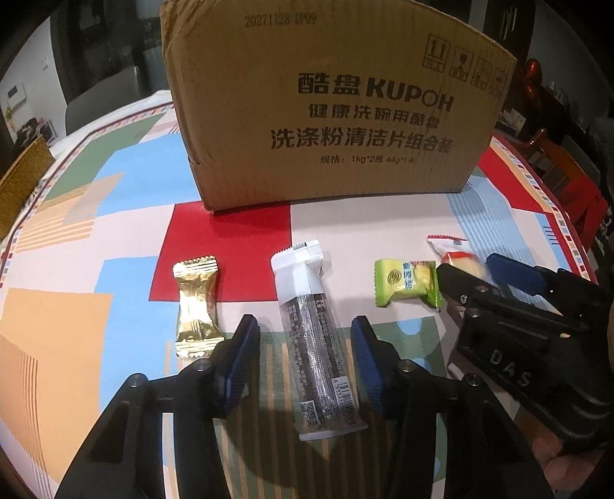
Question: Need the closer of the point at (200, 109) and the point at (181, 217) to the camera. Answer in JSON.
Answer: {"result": "point at (200, 109)"}

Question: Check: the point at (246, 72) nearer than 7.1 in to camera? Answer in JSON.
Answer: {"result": true}

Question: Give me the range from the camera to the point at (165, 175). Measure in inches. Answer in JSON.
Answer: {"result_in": 7.8}

